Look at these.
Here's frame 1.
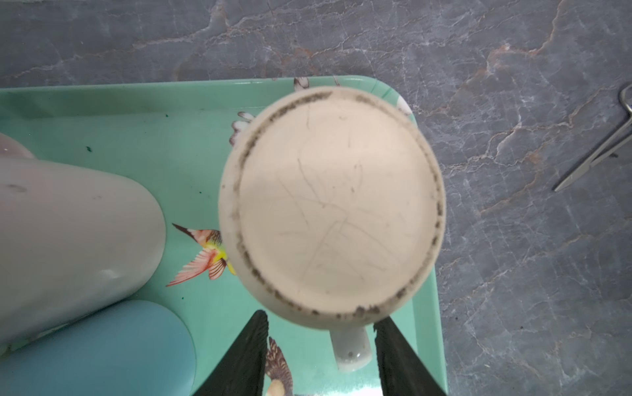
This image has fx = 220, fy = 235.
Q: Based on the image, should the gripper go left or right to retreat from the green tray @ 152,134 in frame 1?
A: right
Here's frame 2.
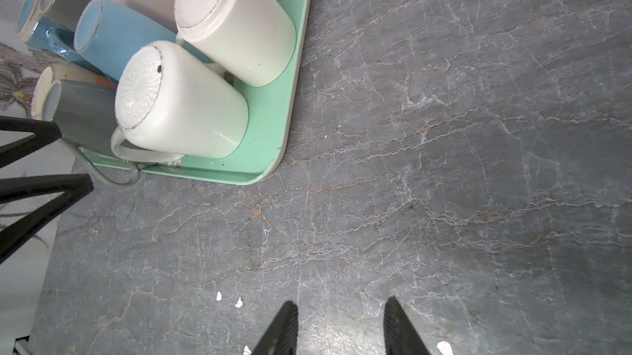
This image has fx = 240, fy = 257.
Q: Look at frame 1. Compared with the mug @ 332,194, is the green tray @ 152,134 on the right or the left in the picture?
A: left
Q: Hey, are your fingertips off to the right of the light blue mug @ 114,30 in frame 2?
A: yes
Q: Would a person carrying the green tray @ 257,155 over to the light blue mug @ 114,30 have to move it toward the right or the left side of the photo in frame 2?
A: left
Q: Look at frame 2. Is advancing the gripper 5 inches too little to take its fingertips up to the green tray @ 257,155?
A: yes
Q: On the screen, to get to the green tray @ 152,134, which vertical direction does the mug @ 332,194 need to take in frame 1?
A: up
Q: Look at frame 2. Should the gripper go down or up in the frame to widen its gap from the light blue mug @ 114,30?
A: down
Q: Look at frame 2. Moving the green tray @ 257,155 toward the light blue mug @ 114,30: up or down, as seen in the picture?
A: up
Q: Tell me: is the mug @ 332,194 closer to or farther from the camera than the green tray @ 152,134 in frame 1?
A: closer
